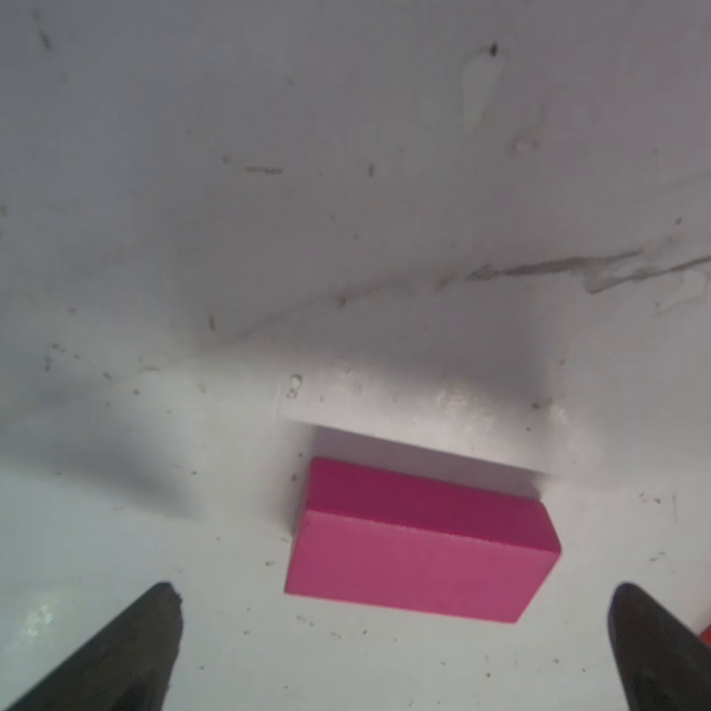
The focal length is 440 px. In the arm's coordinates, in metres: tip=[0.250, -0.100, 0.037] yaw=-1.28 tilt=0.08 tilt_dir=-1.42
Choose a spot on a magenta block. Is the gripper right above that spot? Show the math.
Magenta block: at (416, 551)
Spot straight below the gripper: (399, 581)
Error right in the picture ≈ 0.004 m
Error up in the picture ≈ 0.009 m
Picture right, in the arm's axes = (cos(yaw), sin(yaw)) = (cos(-1.28), sin(-1.28)) = (0.287, -0.958)
Picture up, in the arm's axes = (-sin(yaw), cos(yaw)) = (0.958, 0.287)
Move = error right × picture right + error up × picture up = 0.004 × (0.287, -0.958) + 0.009 × (0.958, 0.287) = (0.010, -0.001) m
Goal = tip + move = (0.250, -0.100) + (0.010, -0.001) = (0.260, -0.101) m
Length of the move = √(0.010² + (-0.001)²) = 0.010 m
Lined up (within 0.02 m)? 0.010 < 0.02, so yes
